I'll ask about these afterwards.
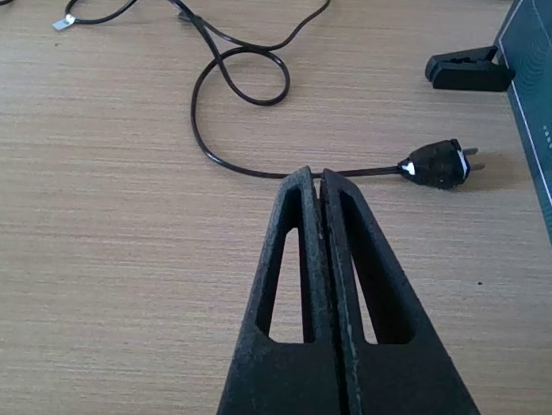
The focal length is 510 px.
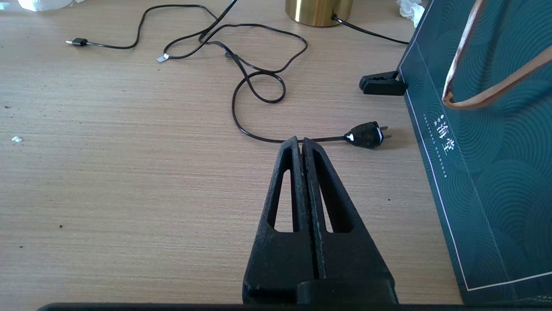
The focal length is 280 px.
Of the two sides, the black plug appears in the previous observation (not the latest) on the right.
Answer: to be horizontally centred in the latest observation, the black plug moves left.
